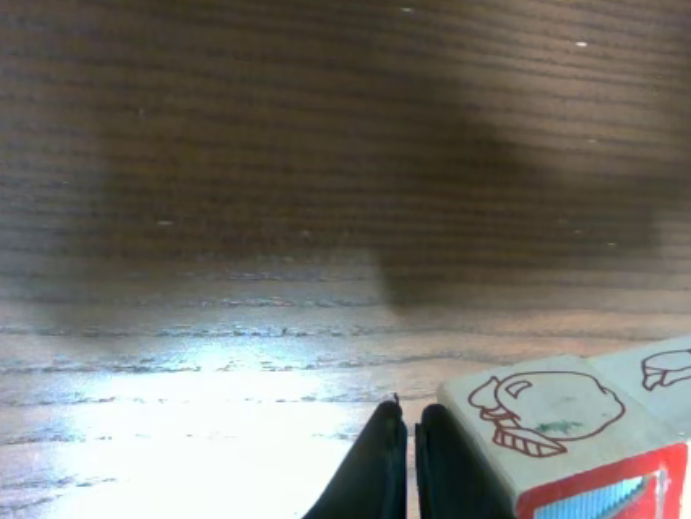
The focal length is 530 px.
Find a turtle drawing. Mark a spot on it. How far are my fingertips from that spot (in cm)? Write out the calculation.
Where the fingertips would meet: pixel (407, 431), depth: about 9.5 cm
Turtle drawing: pixel (549, 407), depth: about 8.5 cm
Ahead = object depth - fingertip depth = 8.5 - 9.5 = -1.0 cm
Right of the fingertips: about 2.3 cm
Down from the fingertips: about -0.7 cm
Distance = sqrt(ahead^2 + right^2 + down^2) = sqrt((-1.0)^2 + 2.3^2 + (-0.7)^2) = 2.6 cm
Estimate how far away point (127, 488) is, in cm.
12.3
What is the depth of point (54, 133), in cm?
10.5
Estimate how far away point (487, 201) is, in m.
0.142
